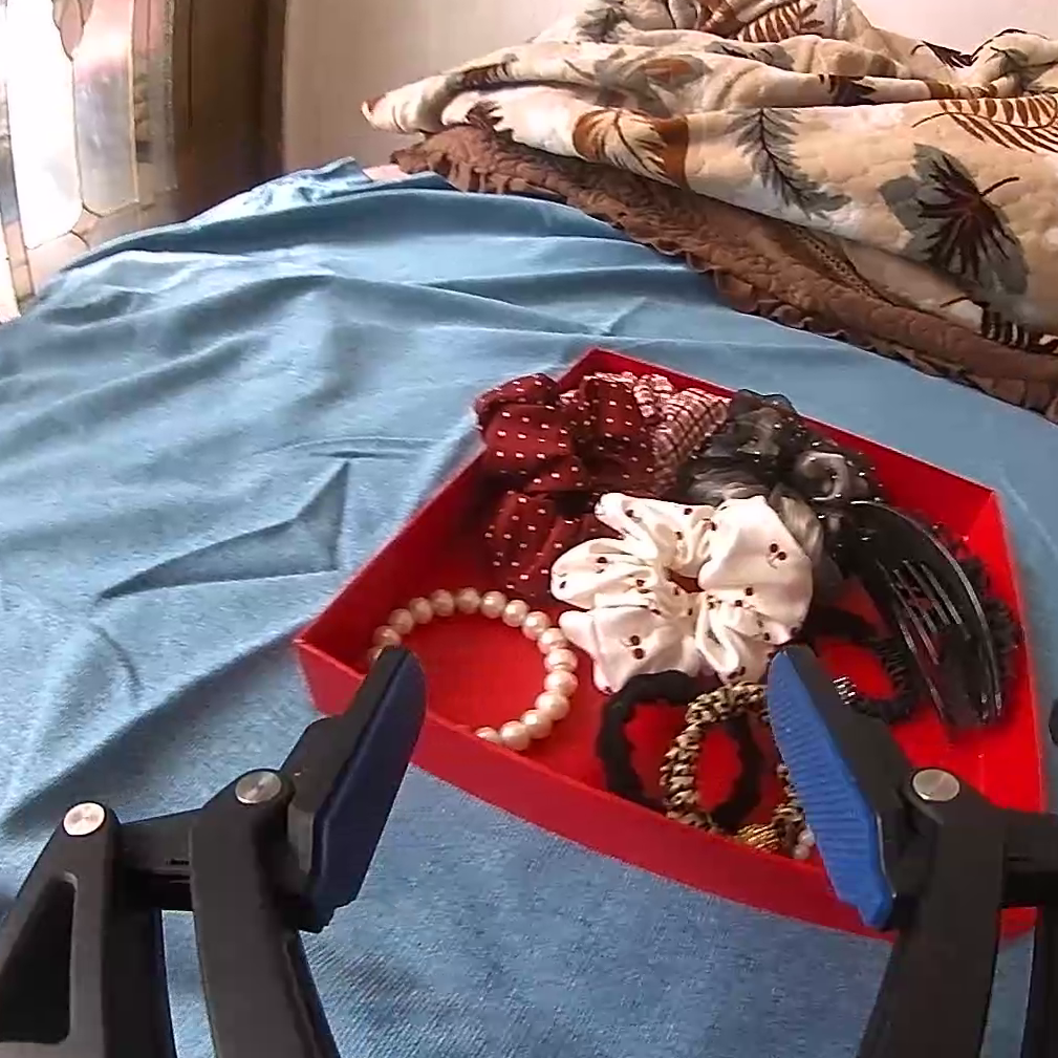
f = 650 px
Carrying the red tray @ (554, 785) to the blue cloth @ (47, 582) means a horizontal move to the left in the frame.
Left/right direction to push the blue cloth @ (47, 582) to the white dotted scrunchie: right.
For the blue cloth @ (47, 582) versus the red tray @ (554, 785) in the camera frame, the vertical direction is up.
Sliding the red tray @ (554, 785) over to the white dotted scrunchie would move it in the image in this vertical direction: up.
